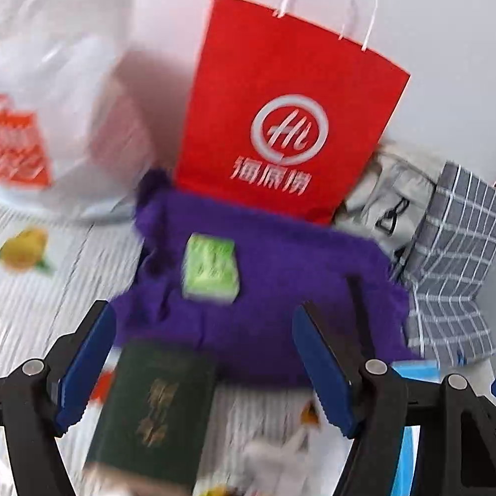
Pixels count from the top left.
how wide would u say the green tissue pack at (210, 275) is
(in centimetres) Answer: 6.0 centimetres or so.
nearer the camera? the purple terry towel at (290, 261) or the white plastic bag at (55, 135) Answer: It looks like the white plastic bag is nearer.
